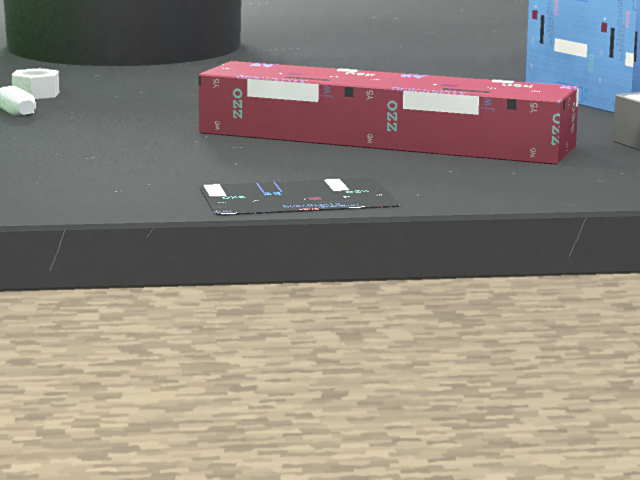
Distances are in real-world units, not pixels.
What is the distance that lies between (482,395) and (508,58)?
1.929 m

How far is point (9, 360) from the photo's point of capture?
125.94 inches

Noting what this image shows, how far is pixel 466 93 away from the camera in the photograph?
2.828ft

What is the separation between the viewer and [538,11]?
40.17 inches

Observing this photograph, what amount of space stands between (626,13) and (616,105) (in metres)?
0.085

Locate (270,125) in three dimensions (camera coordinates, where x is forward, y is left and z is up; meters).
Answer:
(0.904, 0.027, 0.061)

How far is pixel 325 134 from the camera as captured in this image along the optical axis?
89.4 centimetres

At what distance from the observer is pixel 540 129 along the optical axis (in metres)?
0.852

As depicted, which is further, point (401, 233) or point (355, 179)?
point (355, 179)

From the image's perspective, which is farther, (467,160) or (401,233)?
(467,160)

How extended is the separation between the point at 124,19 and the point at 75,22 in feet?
0.108

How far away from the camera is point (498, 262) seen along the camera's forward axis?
765 millimetres

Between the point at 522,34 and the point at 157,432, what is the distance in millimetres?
1724

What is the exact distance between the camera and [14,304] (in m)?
3.527

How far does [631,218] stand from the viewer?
767mm

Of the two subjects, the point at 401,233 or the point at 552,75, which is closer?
the point at 401,233

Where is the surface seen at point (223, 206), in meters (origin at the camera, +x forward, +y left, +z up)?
(0.767, 0.044, 0.015)
